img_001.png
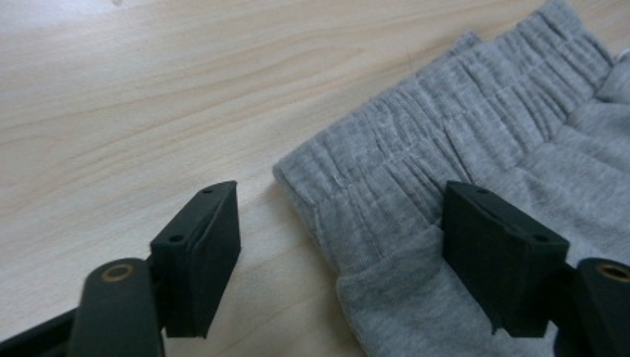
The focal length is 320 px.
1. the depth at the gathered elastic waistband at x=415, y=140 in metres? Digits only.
0.122
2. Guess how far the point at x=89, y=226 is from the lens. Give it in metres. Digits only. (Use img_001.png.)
0.108
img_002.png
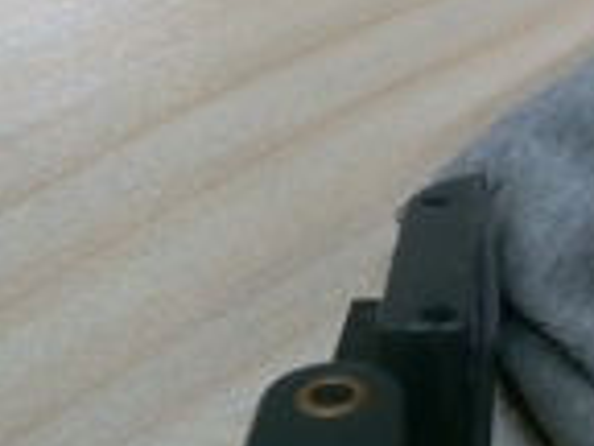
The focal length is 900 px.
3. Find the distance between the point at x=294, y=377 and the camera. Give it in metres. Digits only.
0.073
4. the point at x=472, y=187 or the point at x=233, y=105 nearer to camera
point at x=472, y=187
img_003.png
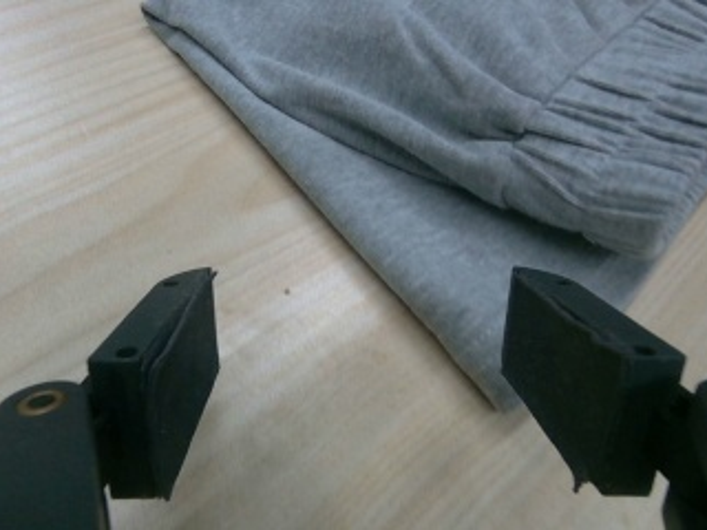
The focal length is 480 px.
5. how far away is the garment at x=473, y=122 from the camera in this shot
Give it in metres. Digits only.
0.150
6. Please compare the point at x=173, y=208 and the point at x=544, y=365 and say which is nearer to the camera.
point at x=544, y=365
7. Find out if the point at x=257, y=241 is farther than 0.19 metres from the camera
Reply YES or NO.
NO.
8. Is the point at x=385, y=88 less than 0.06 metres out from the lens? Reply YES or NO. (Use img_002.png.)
NO.
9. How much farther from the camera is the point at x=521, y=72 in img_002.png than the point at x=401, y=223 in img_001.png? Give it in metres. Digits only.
0.033
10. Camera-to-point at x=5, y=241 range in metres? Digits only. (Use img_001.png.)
0.101
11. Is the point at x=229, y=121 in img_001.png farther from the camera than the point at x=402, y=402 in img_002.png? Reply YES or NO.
YES.
